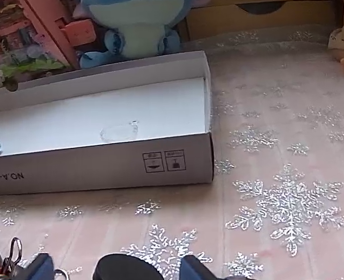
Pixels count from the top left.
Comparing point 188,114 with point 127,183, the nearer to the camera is point 127,183.
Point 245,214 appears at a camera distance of 8 inches.
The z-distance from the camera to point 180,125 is 12 inches.
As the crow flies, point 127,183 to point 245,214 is 3 inches.
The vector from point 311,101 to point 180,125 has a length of 5 inches.
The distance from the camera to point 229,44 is 20 inches.
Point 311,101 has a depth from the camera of 13 inches.
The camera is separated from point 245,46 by 19 inches.
